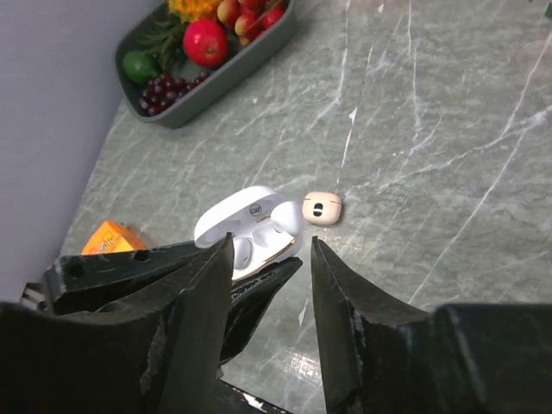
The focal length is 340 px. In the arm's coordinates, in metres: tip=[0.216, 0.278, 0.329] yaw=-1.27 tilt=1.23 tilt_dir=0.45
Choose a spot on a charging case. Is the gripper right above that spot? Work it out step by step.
Charging case: pixel (242, 215)
Spot straight below the gripper: (376, 295)
Gap right in the picture ≈ -0.027 m
Gap up in the picture ≈ 0.024 m
Picture right, in the arm's axes = (cos(yaw), sin(yaw)) = (cos(-1.27), sin(-1.27)) = (0.296, -0.955)
Picture up, in the arm's axes = (-sin(yaw), cos(yaw)) = (0.955, 0.296)
Move = gap right × picture right + gap up × picture up = -0.027 × (0.296, -0.955) + 0.024 × (0.955, 0.296) = (0.015, 0.033) m
New position = tip + move = (0.216, 0.278) + (0.015, 0.033) = (0.231, 0.311) m
Distance to move = √(0.015² + 0.033²) = 0.036 m
Lined up (within 0.02 m)? 0.036 ≥ 0.02, so no
